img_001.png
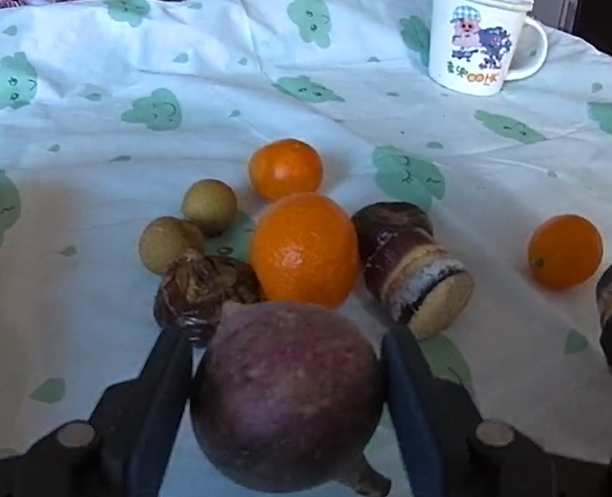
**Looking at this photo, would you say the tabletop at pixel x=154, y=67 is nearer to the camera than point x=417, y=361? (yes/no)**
No.

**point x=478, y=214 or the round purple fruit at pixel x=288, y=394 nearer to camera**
The round purple fruit at pixel x=288, y=394.

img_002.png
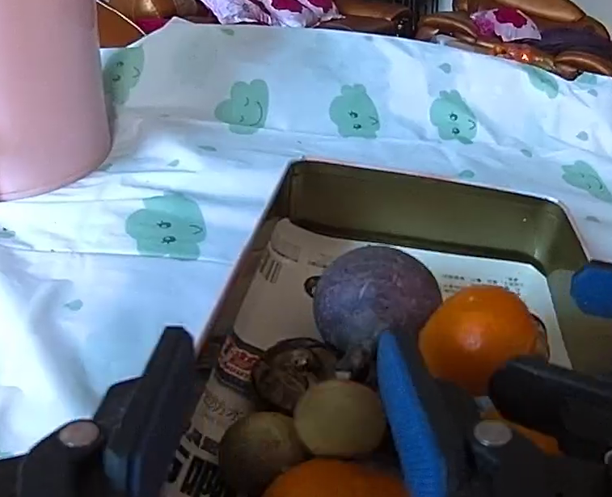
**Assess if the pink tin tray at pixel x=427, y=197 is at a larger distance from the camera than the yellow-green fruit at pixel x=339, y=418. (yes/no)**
Yes.

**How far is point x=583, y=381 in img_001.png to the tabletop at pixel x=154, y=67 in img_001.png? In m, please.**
0.387 m.

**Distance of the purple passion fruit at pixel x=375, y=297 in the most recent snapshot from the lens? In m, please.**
0.174 m.

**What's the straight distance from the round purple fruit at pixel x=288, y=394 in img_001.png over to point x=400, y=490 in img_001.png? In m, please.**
0.070 m.

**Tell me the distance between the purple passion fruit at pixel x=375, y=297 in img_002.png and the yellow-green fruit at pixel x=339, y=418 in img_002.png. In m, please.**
0.054 m.

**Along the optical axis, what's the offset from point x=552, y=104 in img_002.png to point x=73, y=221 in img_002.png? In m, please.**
-0.176 m.

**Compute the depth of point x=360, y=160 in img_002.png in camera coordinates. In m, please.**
0.367 m.

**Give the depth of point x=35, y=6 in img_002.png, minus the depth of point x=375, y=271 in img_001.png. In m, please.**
0.047 m.

